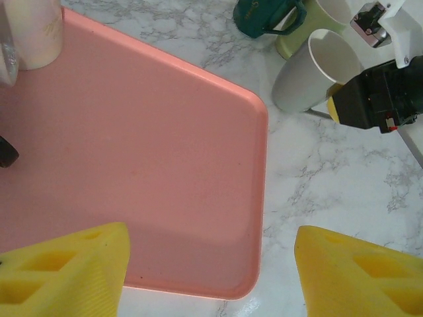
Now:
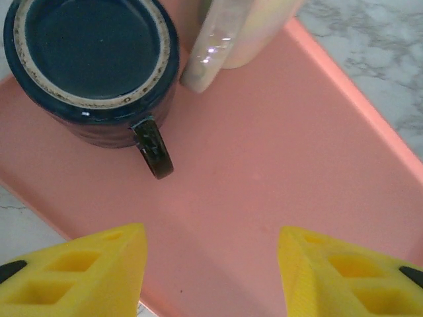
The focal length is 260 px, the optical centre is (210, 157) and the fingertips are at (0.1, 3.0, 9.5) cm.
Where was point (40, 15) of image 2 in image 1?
out of view
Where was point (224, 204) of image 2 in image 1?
[88, 167]
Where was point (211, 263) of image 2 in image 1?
[101, 216]
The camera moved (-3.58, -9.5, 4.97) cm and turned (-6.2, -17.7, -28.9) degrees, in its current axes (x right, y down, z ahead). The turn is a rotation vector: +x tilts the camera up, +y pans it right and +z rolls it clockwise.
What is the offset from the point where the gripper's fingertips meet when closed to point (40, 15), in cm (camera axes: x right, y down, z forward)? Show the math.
Match in image 1: out of view, so can't triangulate
Depth: about 11.9 cm
Right of the camera: about -7.9 cm
Down from the camera: about -6.6 cm
Offset = (right, down, depth) - fingertips = (-7.9, -6.6, 11.9) - (0.1, 3.0, 9.5) = (-8.0, -9.6, 2.4) cm
Between the fingers? no
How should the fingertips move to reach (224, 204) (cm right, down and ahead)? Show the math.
Match in image 1: (88, 167)
Lens distortion: small
Corrected for the turn = (88, 167) rotated by (6.2, 17.7, 28.9) degrees = (188, 103)
Parallax in y = 103 - 204 = -101 px
Pixels from centre = 103 - 157 = -54 px
Depth = (focal length * move down - pixels from centre * move ahead) / parallax = (260 * (-9.5) - (-54) * 4.97) / (-101) = (-2470 - (-268.38)) / (-101) = -2201.62 / (-101) = 21.8 cm
Right of the camera = (x - centre x) * depth / focal length = (224 - 210) * 21.8 / 260 = 1.2 cm
Down from the camera = (y - centre y) * depth / focal length = (204 - 157) * 21.8 / 260 = 3.9 cm
Offset = (right, down, depth) - fingertips = (1.2, 3.9, 21.8) - (0.1, 3.0, 9.5) = (1.1, 0.9, 12.3) cm
Between the fingers? no
